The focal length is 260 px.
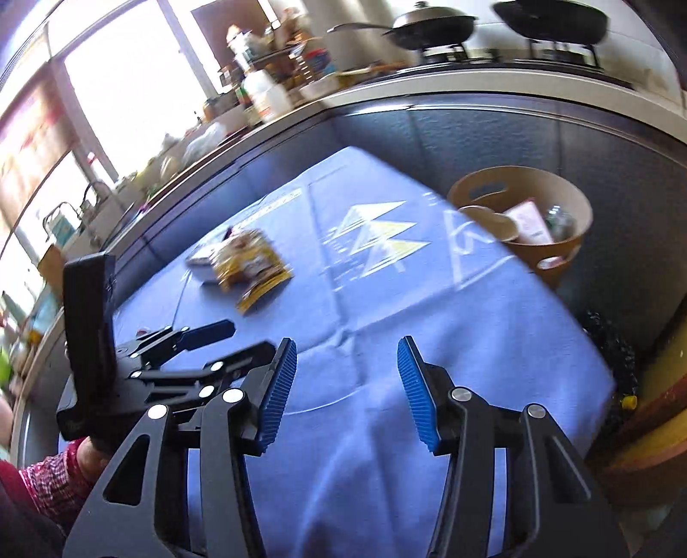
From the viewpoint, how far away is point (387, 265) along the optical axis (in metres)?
0.252

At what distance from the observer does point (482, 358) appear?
160 mm

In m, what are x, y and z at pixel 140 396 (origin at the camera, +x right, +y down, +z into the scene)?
(-0.106, 0.060, 0.096)

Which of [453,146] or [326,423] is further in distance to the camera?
[453,146]

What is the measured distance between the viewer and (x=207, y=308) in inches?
13.11

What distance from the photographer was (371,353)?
199 mm

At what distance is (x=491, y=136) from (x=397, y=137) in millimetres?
304

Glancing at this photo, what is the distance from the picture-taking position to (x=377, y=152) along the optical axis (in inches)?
31.01

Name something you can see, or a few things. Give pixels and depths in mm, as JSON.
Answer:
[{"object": "blue-covered worktop", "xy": [387, 326], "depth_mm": 209}, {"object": "yellow snack packet", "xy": [253, 264], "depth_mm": 296}, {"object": "half-full bin", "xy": [522, 219], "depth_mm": 318}]

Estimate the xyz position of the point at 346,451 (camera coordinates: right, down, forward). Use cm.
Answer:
(0.0, 11.6, 15.3)

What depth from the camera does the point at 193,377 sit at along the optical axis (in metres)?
0.118

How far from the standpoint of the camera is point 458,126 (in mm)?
481

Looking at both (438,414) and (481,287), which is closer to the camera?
(438,414)

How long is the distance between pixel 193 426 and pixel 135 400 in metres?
0.066

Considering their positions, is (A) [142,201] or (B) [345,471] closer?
(B) [345,471]

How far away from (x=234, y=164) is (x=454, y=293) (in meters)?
0.792

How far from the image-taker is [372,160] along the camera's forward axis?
43.2cm

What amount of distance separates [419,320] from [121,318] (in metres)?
0.704
